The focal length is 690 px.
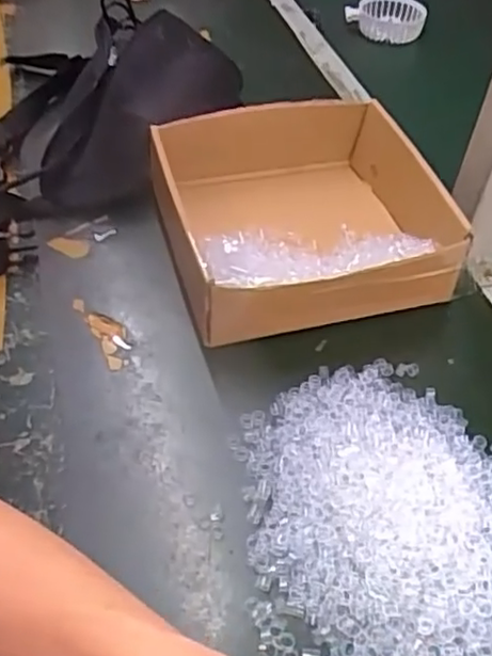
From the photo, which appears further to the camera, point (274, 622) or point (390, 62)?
point (390, 62)

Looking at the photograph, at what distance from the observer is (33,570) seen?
33.1 centimetres

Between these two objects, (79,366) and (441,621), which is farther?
(79,366)

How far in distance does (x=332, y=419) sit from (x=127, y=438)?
0.440ft

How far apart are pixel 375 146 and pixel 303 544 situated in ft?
1.246

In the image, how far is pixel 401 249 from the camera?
1.741 ft

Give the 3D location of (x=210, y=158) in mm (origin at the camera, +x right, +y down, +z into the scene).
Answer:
(-31, -149, 612)

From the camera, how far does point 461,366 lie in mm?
504

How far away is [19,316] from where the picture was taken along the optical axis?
0.527m

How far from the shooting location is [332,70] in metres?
0.820

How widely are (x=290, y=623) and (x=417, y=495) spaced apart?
0.100m

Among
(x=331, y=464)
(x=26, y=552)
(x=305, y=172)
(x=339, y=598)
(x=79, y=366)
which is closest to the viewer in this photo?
(x=26, y=552)

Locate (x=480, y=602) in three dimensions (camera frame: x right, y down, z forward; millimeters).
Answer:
(125, 146, 367)

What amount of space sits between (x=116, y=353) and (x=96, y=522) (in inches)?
5.20

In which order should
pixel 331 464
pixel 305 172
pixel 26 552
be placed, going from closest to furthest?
pixel 26 552, pixel 331 464, pixel 305 172

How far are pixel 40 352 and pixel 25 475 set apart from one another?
0.330ft

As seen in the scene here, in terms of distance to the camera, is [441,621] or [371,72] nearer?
[441,621]

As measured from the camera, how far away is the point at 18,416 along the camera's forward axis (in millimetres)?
462

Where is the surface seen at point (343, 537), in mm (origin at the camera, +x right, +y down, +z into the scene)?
(54, 117, 387)

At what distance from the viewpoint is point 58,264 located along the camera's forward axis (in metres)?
0.570

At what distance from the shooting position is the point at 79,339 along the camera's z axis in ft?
1.674

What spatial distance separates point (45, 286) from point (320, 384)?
0.764 ft

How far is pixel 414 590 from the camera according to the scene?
367mm
